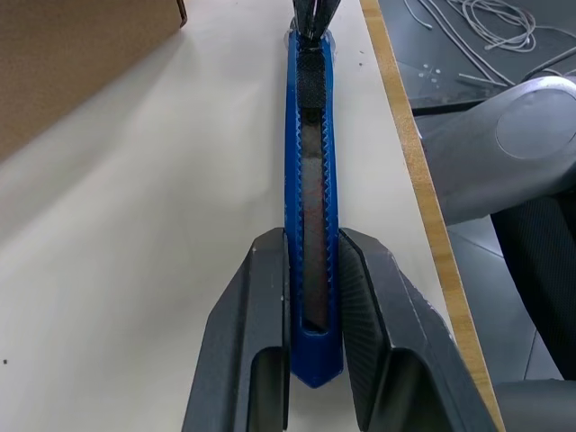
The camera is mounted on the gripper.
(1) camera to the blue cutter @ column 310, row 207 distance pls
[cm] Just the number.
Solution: 9.8
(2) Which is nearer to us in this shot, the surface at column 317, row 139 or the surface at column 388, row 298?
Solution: surface at column 388, row 298
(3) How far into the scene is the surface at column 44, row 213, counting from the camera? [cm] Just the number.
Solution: 11.0
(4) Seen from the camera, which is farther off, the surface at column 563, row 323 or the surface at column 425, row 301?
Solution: surface at column 563, row 323
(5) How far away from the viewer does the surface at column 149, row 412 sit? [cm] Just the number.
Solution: 8.7
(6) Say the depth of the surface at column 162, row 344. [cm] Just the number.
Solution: 9.3
